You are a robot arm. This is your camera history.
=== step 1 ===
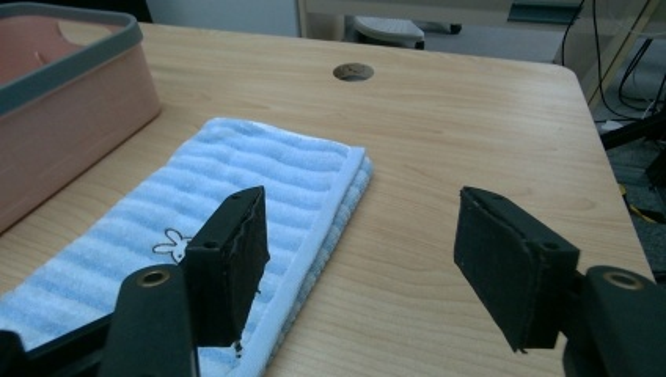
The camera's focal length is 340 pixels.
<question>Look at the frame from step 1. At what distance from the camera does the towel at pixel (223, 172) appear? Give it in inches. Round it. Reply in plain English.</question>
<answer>About 10 inches from the camera.</answer>
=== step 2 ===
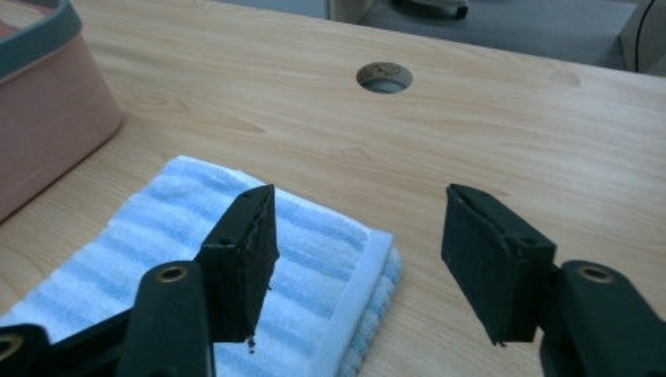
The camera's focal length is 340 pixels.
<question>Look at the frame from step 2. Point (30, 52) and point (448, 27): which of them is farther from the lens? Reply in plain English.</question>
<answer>Point (448, 27) sits farther back.</answer>
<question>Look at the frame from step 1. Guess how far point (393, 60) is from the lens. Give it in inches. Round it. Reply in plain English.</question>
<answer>Somewhere near 17 inches.</answer>
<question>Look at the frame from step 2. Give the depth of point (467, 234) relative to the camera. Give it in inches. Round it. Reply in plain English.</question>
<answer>3 inches, roughly.</answer>
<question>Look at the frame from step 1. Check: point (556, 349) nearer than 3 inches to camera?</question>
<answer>Nope</answer>
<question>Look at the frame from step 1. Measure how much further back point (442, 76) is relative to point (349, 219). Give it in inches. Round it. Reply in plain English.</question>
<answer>6 inches more distance.</answer>
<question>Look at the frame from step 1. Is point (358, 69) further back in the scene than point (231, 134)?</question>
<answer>Yep</answer>
